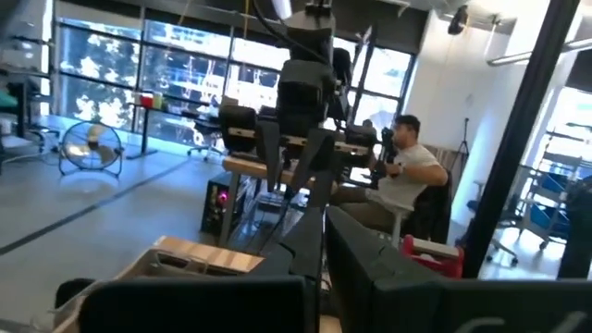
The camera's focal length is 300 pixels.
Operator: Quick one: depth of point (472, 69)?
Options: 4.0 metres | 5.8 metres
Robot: 4.0 metres
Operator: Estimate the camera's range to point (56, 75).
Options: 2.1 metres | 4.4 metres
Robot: 4.4 metres
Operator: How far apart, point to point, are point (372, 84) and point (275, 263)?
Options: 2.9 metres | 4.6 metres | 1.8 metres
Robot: 4.6 metres
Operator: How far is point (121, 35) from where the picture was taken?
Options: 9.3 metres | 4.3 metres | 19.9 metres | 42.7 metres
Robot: 4.3 metres
